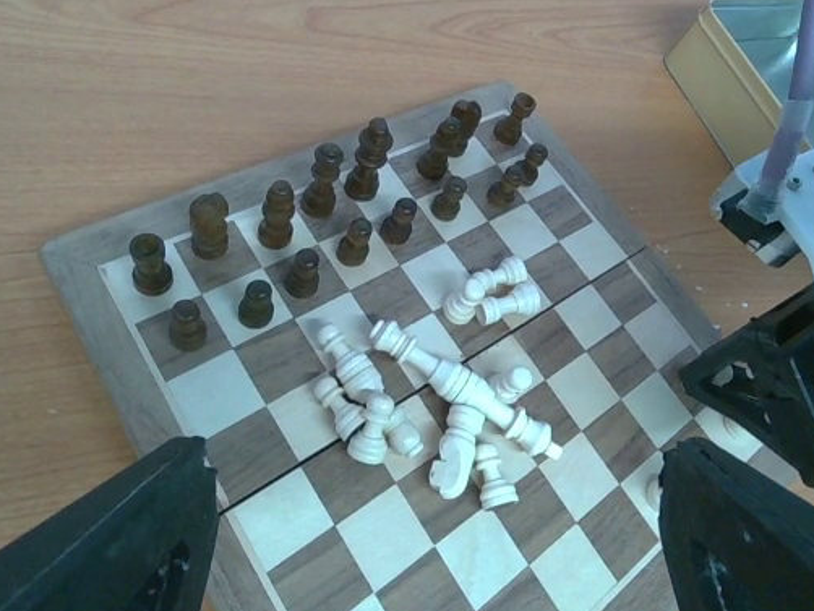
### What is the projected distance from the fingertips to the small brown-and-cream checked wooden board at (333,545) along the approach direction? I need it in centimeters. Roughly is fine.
11 cm

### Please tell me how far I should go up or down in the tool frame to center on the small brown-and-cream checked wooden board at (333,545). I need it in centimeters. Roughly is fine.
down by 14 cm

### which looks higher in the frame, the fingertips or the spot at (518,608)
the fingertips

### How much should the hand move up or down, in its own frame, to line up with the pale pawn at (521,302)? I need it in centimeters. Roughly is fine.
down by 9 cm

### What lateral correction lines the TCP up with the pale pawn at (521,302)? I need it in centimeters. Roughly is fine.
right by 4 cm

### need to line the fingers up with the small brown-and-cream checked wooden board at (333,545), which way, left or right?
left

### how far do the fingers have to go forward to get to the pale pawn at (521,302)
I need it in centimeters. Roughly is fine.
21 cm

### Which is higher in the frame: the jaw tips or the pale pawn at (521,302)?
the pale pawn at (521,302)

